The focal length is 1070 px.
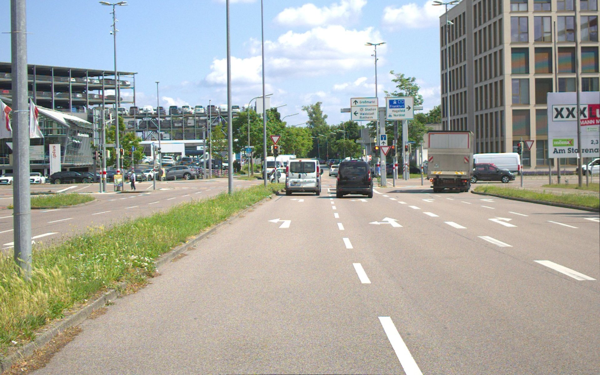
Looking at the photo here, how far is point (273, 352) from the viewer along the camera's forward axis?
28.9ft

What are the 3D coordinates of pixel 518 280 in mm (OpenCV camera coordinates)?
(2956, 1284, 14326)

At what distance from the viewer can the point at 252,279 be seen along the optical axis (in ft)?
47.6

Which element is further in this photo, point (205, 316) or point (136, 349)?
point (205, 316)

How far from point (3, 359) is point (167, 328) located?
2591mm

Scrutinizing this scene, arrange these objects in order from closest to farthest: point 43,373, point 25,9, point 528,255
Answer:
point 43,373
point 25,9
point 528,255

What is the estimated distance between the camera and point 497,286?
13.6 meters

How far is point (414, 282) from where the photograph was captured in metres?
14.2

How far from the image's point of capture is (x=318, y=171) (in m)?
57.5

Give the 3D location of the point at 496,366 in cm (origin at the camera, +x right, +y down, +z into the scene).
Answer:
(153, 139, 823)

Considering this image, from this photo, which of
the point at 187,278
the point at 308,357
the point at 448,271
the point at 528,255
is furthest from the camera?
the point at 528,255

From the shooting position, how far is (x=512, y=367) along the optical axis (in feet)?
27.0

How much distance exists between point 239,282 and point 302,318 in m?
3.45

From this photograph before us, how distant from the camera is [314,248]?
20.1m

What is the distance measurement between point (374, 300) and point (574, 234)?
12.6 metres

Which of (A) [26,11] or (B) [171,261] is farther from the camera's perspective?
(B) [171,261]

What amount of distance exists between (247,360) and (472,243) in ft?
42.6

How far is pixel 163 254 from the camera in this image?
16311 mm

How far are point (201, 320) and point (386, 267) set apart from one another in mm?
6130

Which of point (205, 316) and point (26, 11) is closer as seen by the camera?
point (205, 316)

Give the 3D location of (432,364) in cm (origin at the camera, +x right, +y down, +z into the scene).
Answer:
(104, 139, 828)

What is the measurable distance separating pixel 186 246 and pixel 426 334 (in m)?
9.76

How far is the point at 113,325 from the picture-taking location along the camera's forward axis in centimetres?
1029
